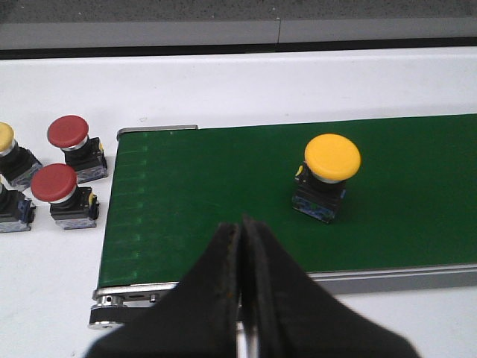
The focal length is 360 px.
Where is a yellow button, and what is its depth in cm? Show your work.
Position in the image: (332, 156)
Edges: (305, 157), (360, 157)
Span in the image = 360 - 305 = 55 px
Physical span ≈ 3.9 cm
Depth = focal length * physical span / span in the image = 360 * 3.9 / 55 = 25.5 cm
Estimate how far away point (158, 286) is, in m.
0.278
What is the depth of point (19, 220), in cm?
35.2
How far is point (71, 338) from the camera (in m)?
0.319
